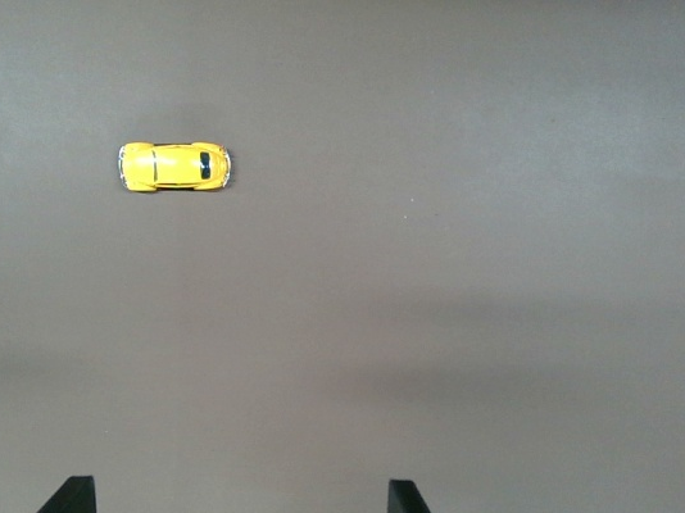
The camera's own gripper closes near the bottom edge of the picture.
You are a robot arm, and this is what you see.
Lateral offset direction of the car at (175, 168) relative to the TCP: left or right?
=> left
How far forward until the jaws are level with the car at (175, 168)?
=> around 0.343 m
